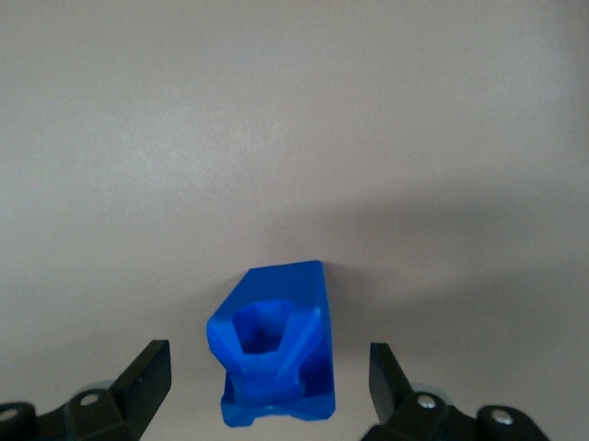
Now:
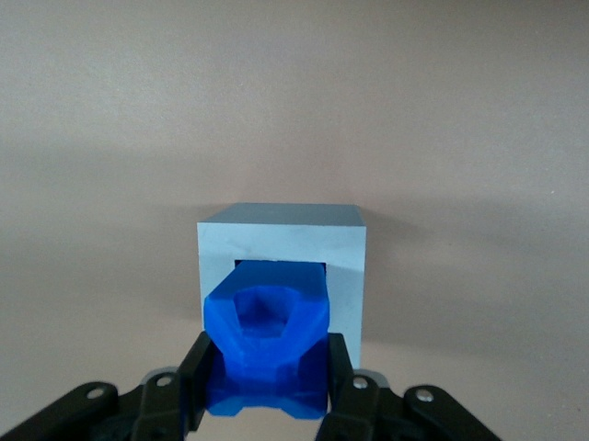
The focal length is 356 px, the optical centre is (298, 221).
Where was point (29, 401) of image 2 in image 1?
[415, 361]
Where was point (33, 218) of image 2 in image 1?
[373, 81]
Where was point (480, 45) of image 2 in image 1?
out of view
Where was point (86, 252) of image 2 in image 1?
[459, 103]
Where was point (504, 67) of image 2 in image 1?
out of view
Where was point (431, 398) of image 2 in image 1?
on the gripper
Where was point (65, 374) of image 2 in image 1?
[461, 302]
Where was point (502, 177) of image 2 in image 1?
out of view
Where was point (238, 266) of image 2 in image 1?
moved
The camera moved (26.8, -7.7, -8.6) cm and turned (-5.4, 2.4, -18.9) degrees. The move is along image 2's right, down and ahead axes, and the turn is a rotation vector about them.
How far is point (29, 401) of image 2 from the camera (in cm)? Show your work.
In image 1: (415, 361)
Lens distortion: small
Corrected for the turn = (415, 361) rotated by (5.4, -2.4, 18.9) degrees = (351, 349)
Disparity in x = 351 - 29 = 322 px
Pixels from centre = 351 - 298 = 53 px
Depth = (focal length * move right - pixels from centre * move ahead) / disparity = (356 * 26.8 - 53 * (-8.6)) / 322 = (9540.8 - (-455.8)) / 322 = 9996.6 / 322 = 31.0 cm
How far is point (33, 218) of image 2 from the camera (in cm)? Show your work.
In image 1: (373, 81)
Lens distortion: small
Corrected for the turn = (373, 81) rotated by (5.4, -2.4, 18.9) degrees = (408, 74)
Disparity in x = 408 - 33 = 375 px
Pixels from centre = 408 - 298 = 110 px
Depth = (focal length * move right - pixels from centre * move ahead) / disparity = (356 * 26.8 - 110 * (-8.6)) / 375 = (9540.8 - (-946)) / 375 = 10486.8 / 375 = 28.0 cm
